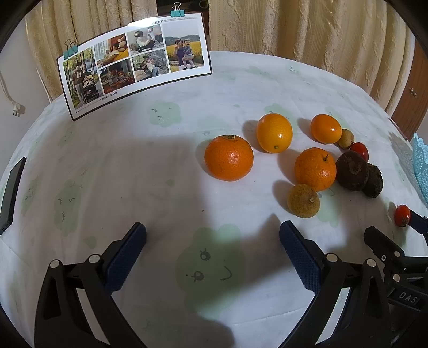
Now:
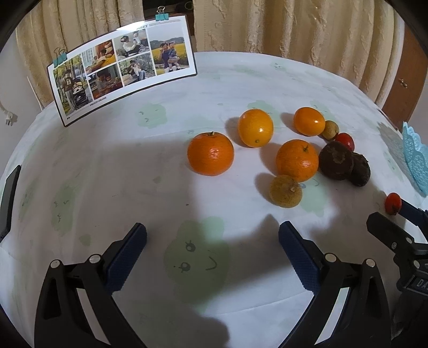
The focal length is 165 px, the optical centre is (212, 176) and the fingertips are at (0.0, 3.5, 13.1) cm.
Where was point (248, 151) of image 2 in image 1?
[266, 156]
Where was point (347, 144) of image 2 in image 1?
[362, 154]
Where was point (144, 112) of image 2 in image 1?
[157, 109]
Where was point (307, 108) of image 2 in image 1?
[324, 115]
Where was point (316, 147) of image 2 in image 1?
[333, 156]
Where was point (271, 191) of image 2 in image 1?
[289, 200]
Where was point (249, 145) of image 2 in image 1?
[268, 151]
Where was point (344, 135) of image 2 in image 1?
[359, 144]
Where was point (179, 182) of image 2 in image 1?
[194, 186]
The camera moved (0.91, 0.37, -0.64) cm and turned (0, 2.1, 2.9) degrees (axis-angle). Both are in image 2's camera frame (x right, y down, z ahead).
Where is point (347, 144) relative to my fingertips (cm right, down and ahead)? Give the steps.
Match in image 1: (362, 154)
Lens distortion: too large to triangulate
Estimated depth: about 14.7 cm
Right of the camera: about 16.3 cm
Down from the camera: about -3.9 cm
From the fingertips = (right, down, depth) - fingertips = (16.3, -3.9, 14.7) - (0.0, 3.5, 13.1) = (16.3, -7.4, 1.6) cm
Between the fingers? no
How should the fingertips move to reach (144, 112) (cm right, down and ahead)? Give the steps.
Match in image 1: (157, 109)
Lens distortion: too large to triangulate
Estimated depth: about 21.3 cm
Right of the camera: about -9.9 cm
Down from the camera: about -9.4 cm
From the fingertips = (right, down, depth) - fingertips = (-9.9, -9.4, 21.3) - (0.0, 3.5, 13.1) = (-9.9, -12.9, 8.2) cm
Between the fingers? no
